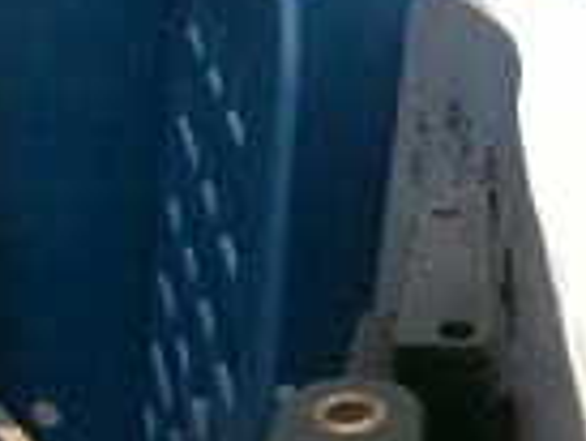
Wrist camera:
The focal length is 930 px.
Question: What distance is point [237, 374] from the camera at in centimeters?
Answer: From the lens, point [237, 374] is about 13.7 centimetres away.

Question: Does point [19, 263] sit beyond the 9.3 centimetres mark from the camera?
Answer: Yes.

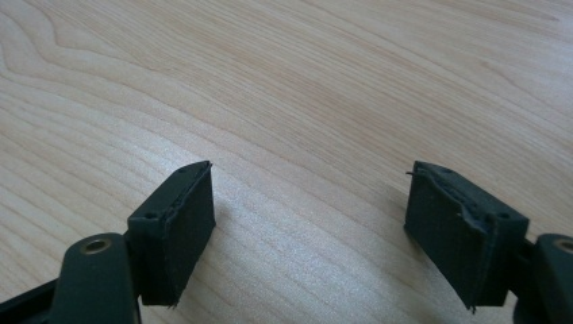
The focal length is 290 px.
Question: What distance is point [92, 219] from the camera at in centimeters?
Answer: From the lens, point [92, 219] is about 10.5 centimetres away.

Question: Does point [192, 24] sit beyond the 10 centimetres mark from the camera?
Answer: Yes.

